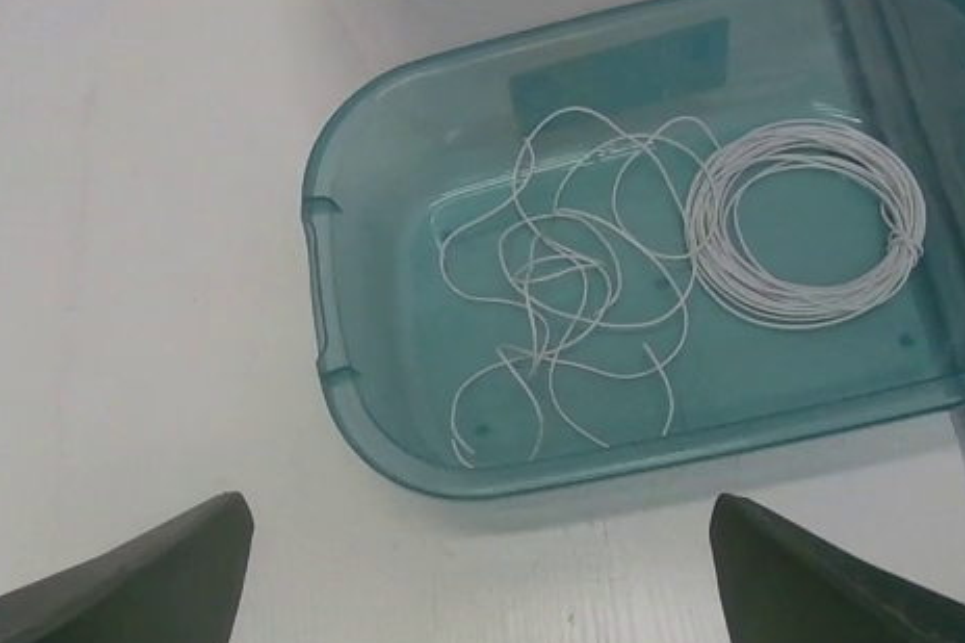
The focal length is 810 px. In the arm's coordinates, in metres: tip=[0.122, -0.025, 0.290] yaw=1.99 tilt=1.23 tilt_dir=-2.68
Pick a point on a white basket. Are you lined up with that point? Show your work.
White basket: at (419, 9)
Going straight down, the gripper lands at: (552, 636)
Offset right in the image: about -0.051 m
Offset up in the image: about 0.296 m
Image right, in the arm's axes = (cos(yaw), sin(yaw)) = (cos(1.99), sin(1.99)) = (-0.407, 0.913)
Image up, in the arm's axes = (-sin(yaw), cos(yaw)) = (-0.913, -0.407)
Move = offset right * image right + offset up * image up = -0.051 * (-0.407, 0.913) + 0.296 * (-0.913, -0.407) = (-0.249, -0.167) m
Target = tip + move = (0.122, -0.025) + (-0.249, -0.167) = (-0.127, -0.192) m
Length of the move = sqrt((-0.249)^2 + (-0.167)^2) = 0.300 m
Lined up (within 0.02 m)? 0.300 >= 0.02, so no
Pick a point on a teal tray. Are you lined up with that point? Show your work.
Teal tray: at (889, 46)
Going straight down, the gripper lands at: (552, 636)
Offset right in the image: about 0.203 m
Offset up in the image: about 0.316 m
Image right, in the arm's axes = (cos(yaw), sin(yaw)) = (cos(1.99), sin(1.99)) = (-0.407, 0.913)
Image up, in the arm's axes = (-sin(yaw), cos(yaw)) = (-0.913, -0.407)
Move = offset right * image right + offset up * image up = 0.203 * (-0.407, 0.913) + 0.316 * (-0.913, -0.407) = (-0.371, 0.057) m
Target = tip + move = (0.122, -0.025) + (-0.371, 0.057) = (-0.249, 0.032) m
Length of the move = sqrt((-0.371)^2 + 0.057^2) = 0.375 m
Lined up (within 0.02 m)? 0.375 >= 0.02, so no
